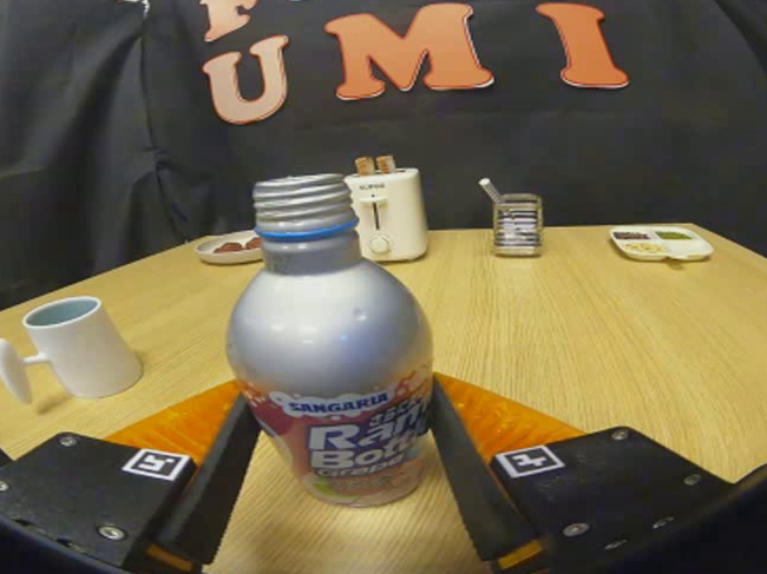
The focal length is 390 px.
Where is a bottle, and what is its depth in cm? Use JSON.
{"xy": [329, 355], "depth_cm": 9.5}
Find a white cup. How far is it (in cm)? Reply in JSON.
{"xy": [77, 348], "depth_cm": 24.7}
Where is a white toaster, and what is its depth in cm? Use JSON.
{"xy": [389, 215], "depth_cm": 56.4}
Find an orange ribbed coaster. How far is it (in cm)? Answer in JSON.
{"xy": [511, 420], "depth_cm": 9.8}
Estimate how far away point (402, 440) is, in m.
0.114
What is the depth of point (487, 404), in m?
0.111
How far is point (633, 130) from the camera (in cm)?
61.6
